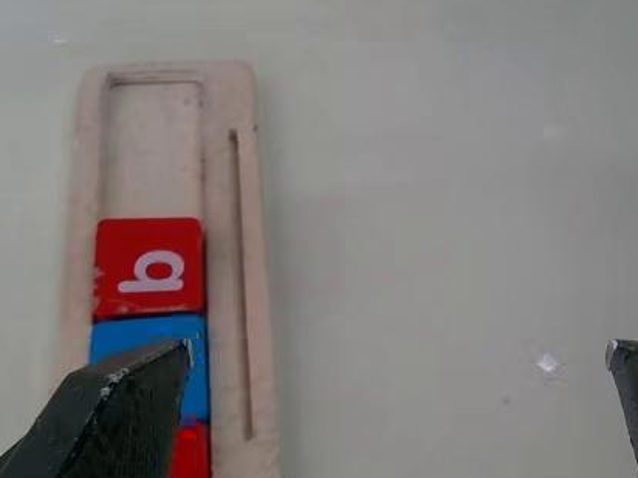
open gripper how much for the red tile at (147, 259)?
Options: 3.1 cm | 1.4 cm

3.1 cm

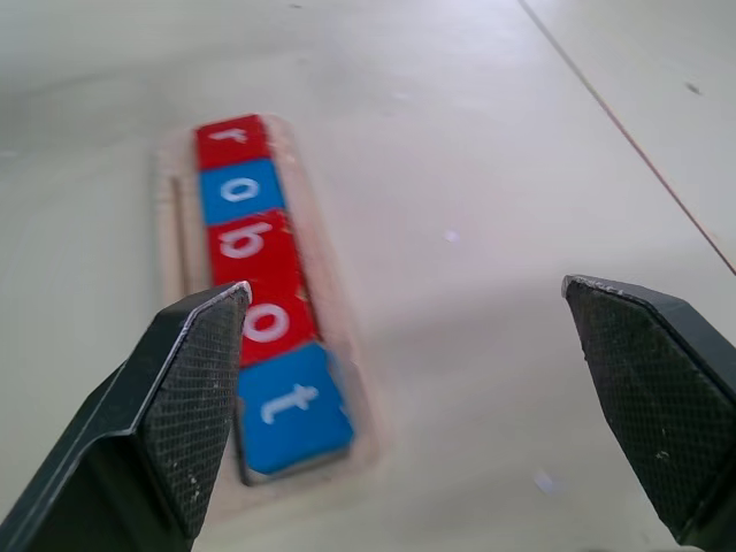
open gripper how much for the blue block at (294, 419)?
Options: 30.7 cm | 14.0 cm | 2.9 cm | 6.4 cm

2.9 cm

